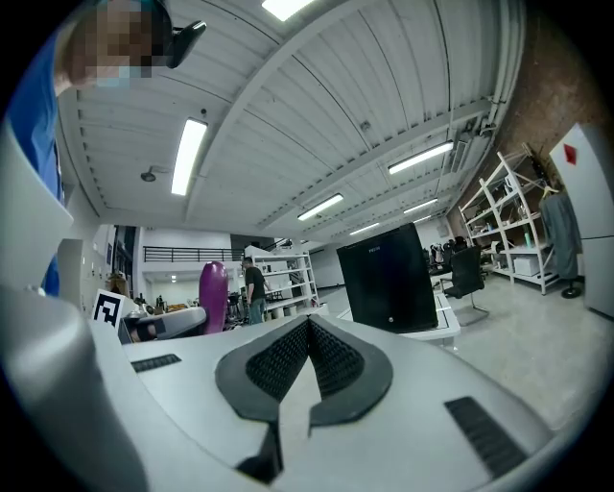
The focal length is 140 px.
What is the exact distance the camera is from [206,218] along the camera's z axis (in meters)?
3.06

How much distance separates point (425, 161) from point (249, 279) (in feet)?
14.71

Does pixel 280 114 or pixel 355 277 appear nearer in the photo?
pixel 355 277

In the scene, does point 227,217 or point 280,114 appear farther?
point 227,217

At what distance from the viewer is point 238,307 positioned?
4.95 m

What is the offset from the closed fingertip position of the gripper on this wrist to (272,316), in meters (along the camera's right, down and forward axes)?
(-0.912, 1.732, 3.178)

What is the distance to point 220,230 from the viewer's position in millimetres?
3355

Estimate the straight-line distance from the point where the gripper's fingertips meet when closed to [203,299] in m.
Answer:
0.16

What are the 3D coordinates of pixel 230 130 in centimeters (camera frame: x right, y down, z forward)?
(-94.6, -135.6, 132.5)

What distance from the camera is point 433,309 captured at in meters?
0.48

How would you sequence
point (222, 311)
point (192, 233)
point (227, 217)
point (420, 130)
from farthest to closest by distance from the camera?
point (192, 233)
point (227, 217)
point (420, 130)
point (222, 311)

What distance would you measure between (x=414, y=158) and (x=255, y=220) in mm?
3821

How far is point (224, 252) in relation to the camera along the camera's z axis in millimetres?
8279

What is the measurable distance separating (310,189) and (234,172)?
1.51 m

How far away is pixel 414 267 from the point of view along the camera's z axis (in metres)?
0.54

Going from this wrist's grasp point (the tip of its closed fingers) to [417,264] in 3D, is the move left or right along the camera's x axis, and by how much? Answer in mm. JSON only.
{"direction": "right", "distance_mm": 472}

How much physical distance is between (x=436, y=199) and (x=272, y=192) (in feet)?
16.62

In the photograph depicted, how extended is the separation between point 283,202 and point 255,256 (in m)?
1.44

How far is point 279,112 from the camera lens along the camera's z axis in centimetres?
128.7

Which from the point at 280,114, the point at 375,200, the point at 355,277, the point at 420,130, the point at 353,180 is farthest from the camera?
the point at 375,200

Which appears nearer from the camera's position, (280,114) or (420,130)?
(280,114)

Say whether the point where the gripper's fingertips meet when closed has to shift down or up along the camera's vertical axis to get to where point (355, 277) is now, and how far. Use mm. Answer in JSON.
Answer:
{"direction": "down", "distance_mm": 118}

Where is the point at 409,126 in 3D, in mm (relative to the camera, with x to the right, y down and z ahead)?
(1525, -1817, 1589)

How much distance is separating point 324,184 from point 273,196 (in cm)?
109.4

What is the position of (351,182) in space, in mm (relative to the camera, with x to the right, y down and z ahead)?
(902, -1354, 2944)

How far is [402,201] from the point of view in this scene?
4.38 m

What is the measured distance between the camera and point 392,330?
58.7 centimetres
